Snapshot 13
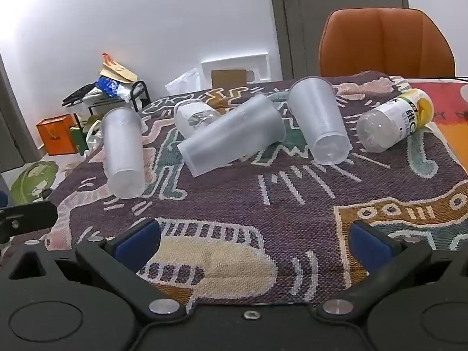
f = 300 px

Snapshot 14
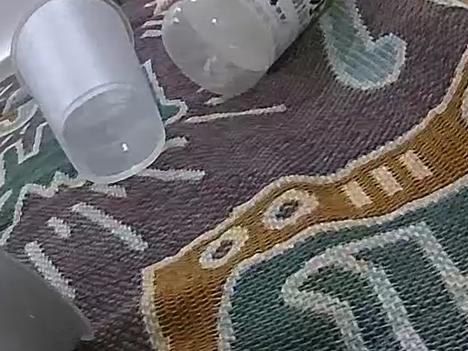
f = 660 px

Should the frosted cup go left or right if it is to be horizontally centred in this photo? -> right
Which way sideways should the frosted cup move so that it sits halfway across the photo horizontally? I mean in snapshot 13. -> left
